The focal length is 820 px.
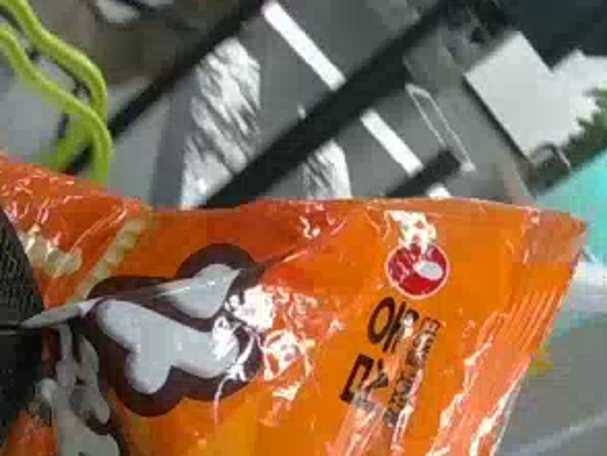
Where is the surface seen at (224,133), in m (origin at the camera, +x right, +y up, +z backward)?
(-0.321, 0.378, -3.371)

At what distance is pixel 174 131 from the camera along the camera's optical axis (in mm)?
2984

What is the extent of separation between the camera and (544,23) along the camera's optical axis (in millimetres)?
1715

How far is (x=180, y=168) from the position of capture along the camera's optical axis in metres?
2.847

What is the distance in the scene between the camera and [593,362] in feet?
6.202

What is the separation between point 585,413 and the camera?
182.9cm

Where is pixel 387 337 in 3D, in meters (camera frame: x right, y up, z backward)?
(0.016, -0.021, -0.153)

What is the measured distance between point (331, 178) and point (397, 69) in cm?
229.4

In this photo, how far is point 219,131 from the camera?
3.330m

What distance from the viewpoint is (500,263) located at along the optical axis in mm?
170

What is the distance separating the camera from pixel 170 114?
10.034 feet

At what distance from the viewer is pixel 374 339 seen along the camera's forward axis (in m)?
0.152

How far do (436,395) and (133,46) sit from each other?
1.826 meters

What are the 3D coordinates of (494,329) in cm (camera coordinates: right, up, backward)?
(3.9, -2.1, -16.6)

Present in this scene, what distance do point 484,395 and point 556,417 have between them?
6.064ft
